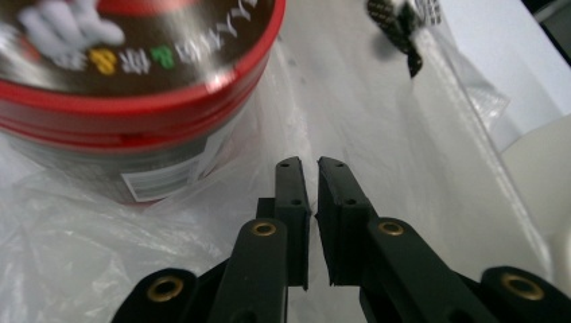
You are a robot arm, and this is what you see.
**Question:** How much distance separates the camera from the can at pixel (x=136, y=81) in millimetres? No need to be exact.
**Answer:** about 44mm

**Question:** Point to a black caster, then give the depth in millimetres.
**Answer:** not in frame

